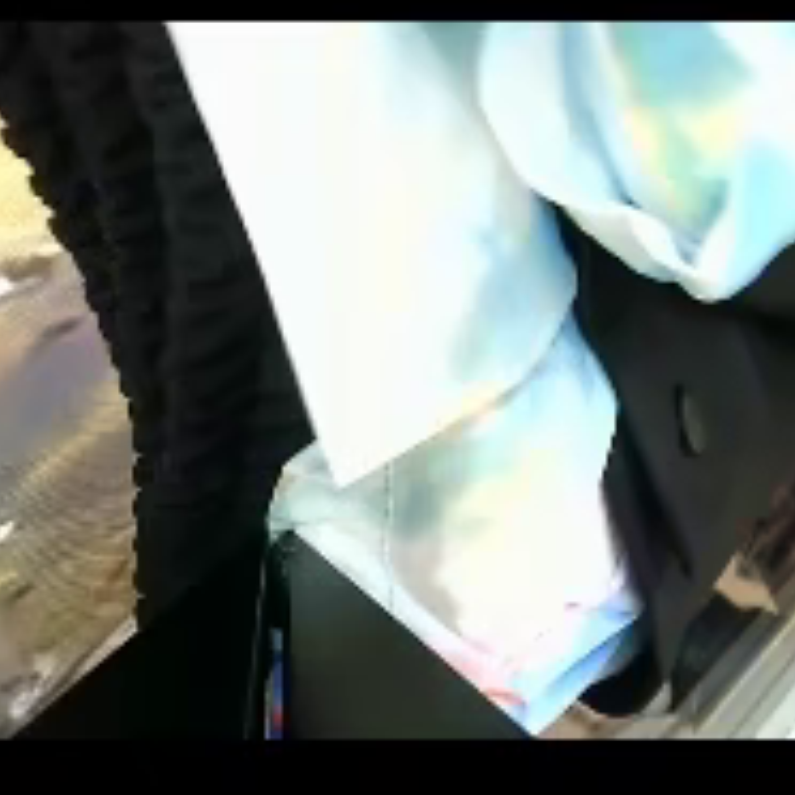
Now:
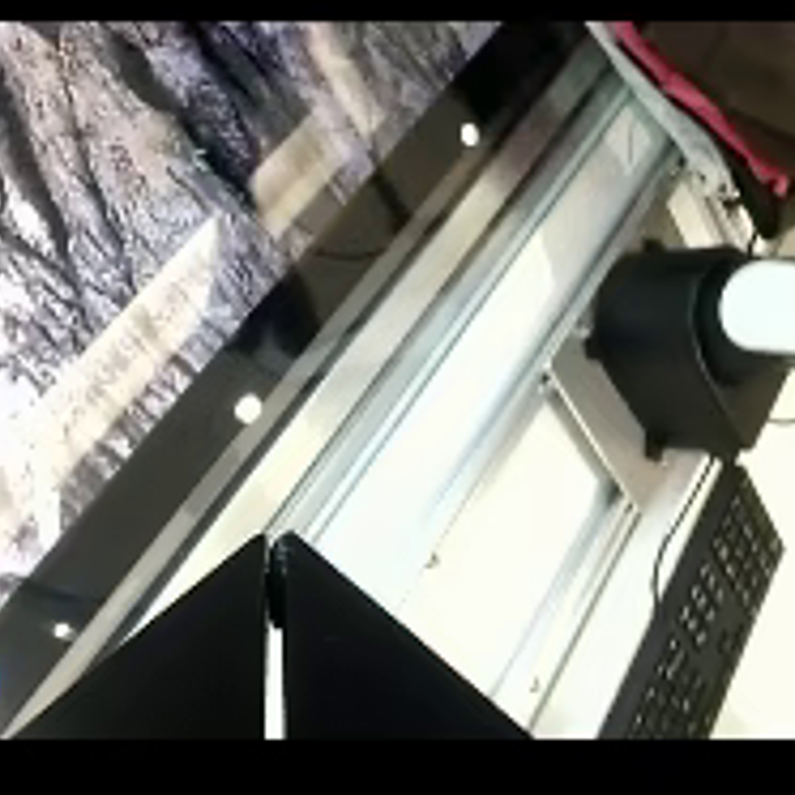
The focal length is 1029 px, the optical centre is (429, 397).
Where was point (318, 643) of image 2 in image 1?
on the gripper
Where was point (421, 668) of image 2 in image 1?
on the gripper
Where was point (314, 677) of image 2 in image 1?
on the gripper
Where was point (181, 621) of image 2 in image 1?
on the gripper
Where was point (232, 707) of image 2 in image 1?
on the gripper
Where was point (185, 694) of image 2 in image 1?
on the gripper
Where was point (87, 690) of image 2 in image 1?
on the gripper
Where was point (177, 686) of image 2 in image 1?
on the gripper
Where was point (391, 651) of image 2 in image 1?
on the gripper
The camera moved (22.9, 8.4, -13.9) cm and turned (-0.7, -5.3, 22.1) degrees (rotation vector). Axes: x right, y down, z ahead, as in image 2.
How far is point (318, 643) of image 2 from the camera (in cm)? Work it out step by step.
Match in image 1: it moves with the camera, so can't triangulate
Depth ≈ 12.0 cm
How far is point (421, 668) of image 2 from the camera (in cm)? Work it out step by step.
Match in image 1: it moves with the camera, so can't triangulate
Depth ≈ 11.4 cm
